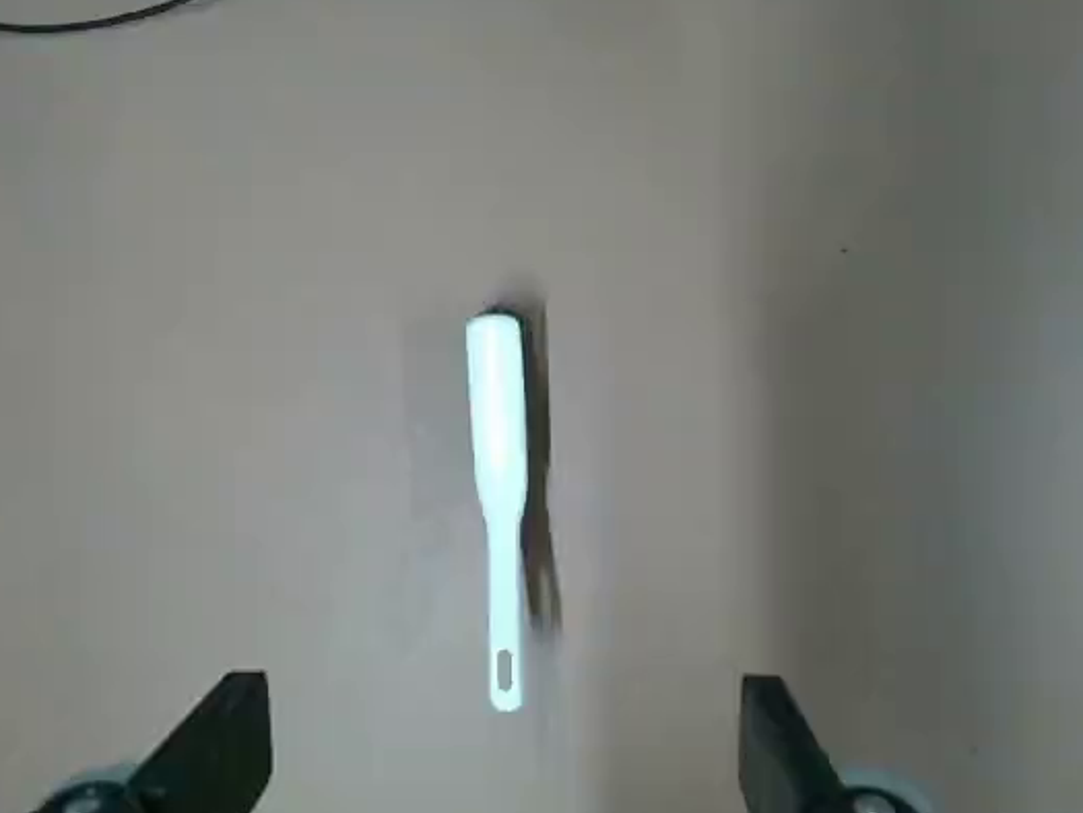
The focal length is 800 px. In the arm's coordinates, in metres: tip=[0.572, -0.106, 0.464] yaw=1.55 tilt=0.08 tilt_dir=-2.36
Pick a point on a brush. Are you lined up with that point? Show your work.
Brush: pixel (498, 502)
Spot straight below the gripper: (587, 452)
Offset right in the image ≈ -0.062 m
Offset up in the image ≈ -0.030 m
Image right, in the arm's axes = (cos(yaw), sin(yaw)) = (cos(1.55), sin(1.55)) = (0.021, 1.000)
Image up, in the arm's axes = (-sin(yaw), cos(yaw)) = (-1.000, 0.021)
Move = offset right × image right + offset up × image up = -0.062 × (0.021, 1.000) + (-0.030) × (-1.000, 0.021) = (0.029, -0.063) m
Target = tip + move = (0.572, -0.106) + (0.029, -0.063) = (0.601, -0.169) m
Distance to move = √(0.029² + (-0.063)²) = 0.069 m
Lined up (within 0.02 m)? 0.069 ≥ 0.02, so no
